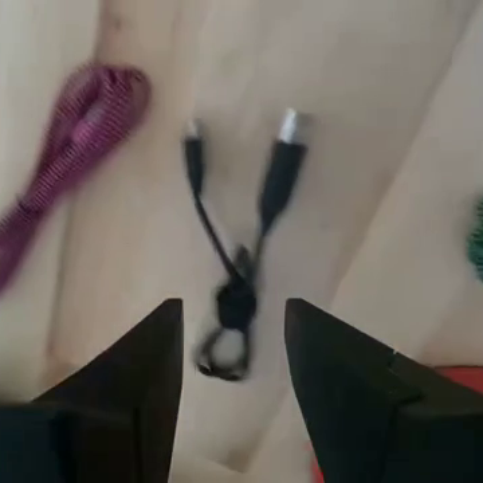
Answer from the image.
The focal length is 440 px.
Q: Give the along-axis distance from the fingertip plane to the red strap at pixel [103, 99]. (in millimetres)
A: 100mm
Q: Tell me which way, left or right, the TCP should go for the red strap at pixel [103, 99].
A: left
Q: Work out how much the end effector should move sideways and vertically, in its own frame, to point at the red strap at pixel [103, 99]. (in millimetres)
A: left by 51mm, up by 50mm
